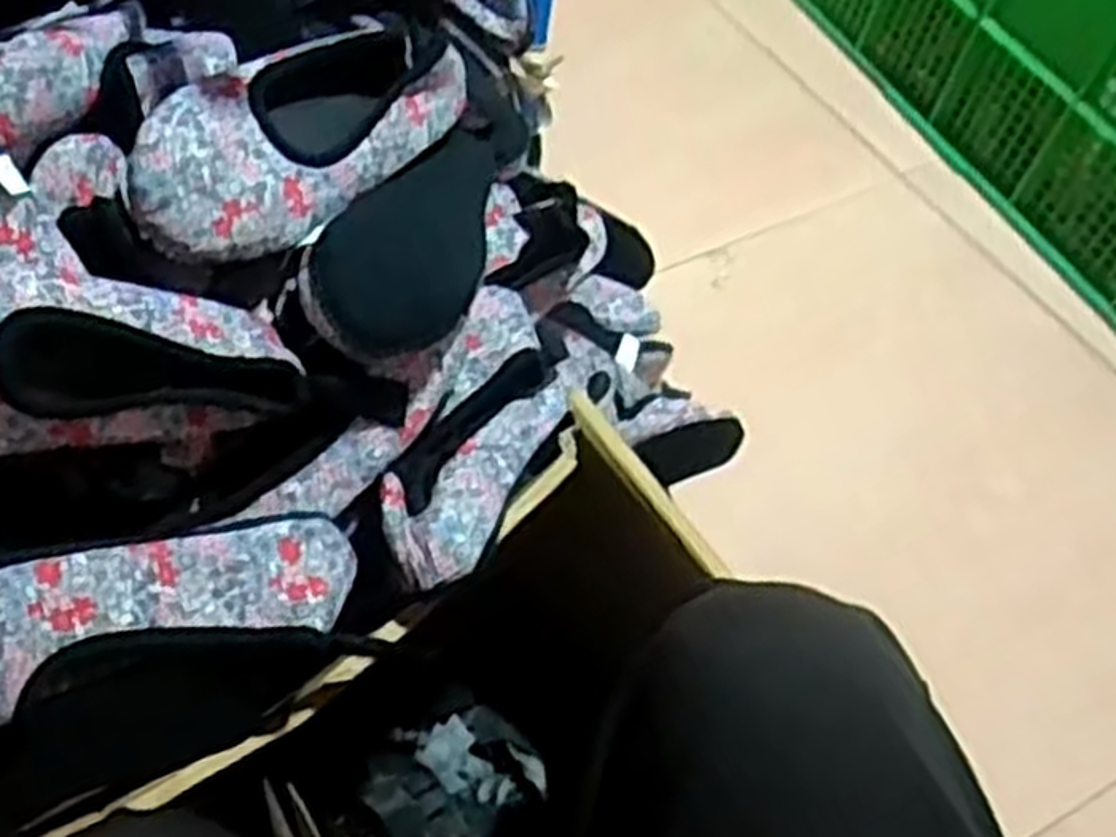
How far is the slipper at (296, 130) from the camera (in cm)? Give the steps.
Edge pixels: (127, 205), (465, 85)
Real size across the view ≈ 21.5 cm
Size in pixels = sqrt((465 - 127)^2 + (205 - 85)^2) = 359 px
Focal length ≈ 1190 px
Distance = focal length * real size / size in pixels = 1190 * 21.5 / 359 = 71.3 cm
